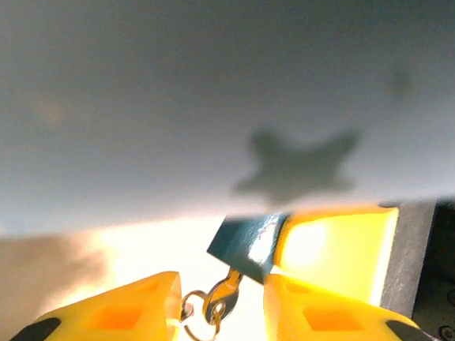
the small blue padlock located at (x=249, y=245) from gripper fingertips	1.8 cm
